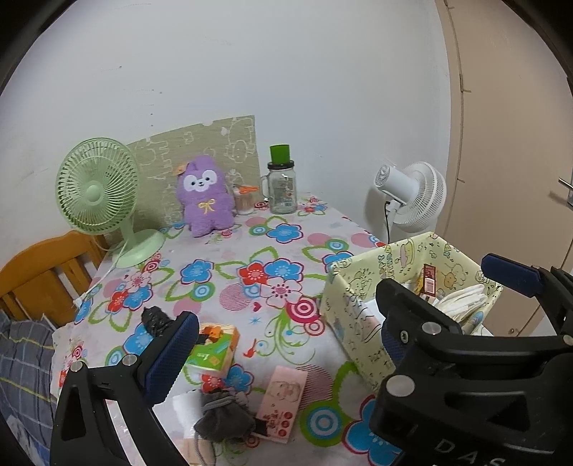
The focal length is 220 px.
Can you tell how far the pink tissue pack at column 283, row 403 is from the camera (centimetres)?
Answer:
It's about 19.5 centimetres away.
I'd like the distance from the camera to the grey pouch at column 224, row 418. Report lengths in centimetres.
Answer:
I'd estimate 15.9 centimetres.
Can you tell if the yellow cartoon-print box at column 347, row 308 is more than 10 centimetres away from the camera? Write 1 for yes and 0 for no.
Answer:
1
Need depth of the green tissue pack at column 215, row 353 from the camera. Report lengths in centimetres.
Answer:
About 23.5 centimetres.
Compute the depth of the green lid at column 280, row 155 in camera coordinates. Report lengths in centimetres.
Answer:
Somewhere near 52.5 centimetres.
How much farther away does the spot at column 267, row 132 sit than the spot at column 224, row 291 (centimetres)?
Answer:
24.0 centimetres more distance.
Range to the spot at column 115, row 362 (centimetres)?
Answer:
22.8 centimetres.
